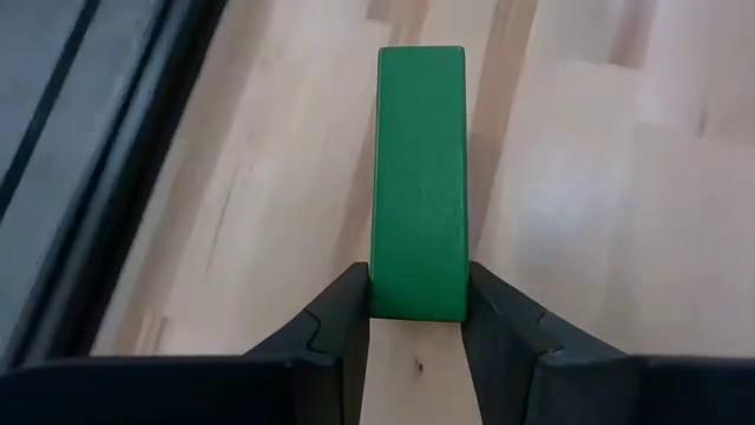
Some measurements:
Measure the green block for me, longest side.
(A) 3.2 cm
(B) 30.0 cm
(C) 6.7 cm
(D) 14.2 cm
(C)
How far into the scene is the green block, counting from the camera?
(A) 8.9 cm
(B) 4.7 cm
(A)
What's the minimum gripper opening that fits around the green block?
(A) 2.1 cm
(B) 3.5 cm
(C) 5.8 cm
(A)
